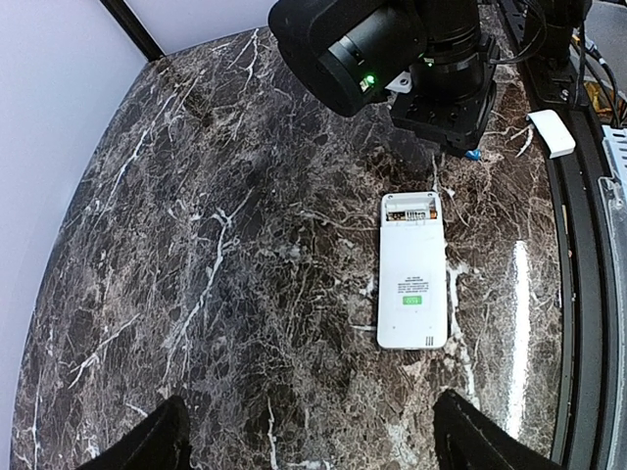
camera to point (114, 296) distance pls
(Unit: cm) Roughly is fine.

37

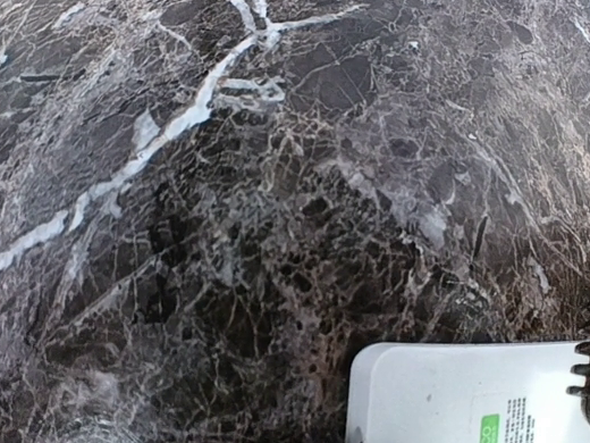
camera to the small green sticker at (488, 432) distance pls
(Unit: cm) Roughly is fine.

9

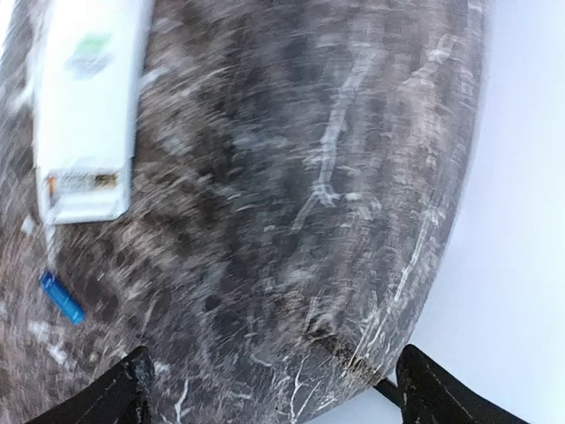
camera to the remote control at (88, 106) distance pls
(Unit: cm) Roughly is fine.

13

